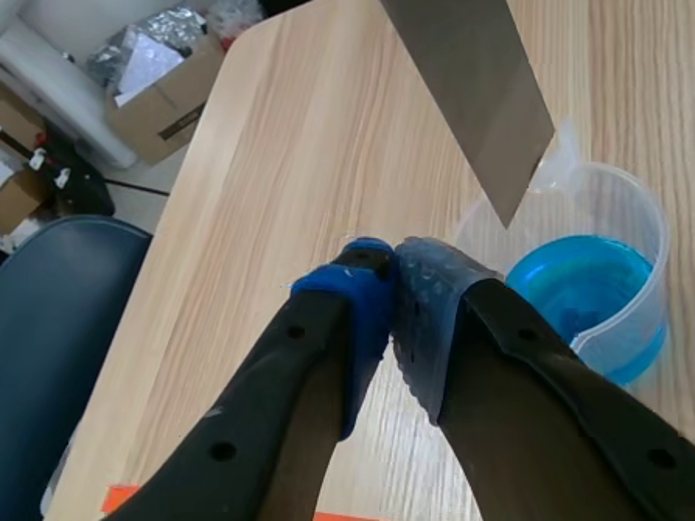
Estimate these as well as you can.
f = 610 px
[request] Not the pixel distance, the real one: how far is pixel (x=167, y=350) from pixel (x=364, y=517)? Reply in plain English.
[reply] As the crow flies, pixel (x=167, y=350) to pixel (x=364, y=517) is 9.1 in.
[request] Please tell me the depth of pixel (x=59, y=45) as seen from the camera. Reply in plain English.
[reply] Pixel (x=59, y=45) is at a depth of 84.3 in.
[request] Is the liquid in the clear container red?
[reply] No, the liquid in the container is blue.
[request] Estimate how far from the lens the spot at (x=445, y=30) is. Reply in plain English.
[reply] In this image, the depth of the spot at (x=445, y=30) is roughly 5.9 in.
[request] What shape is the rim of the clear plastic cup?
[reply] Round, with a spout
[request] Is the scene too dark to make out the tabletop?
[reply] No, the tabletop is well lit and its wood grain can be seen.
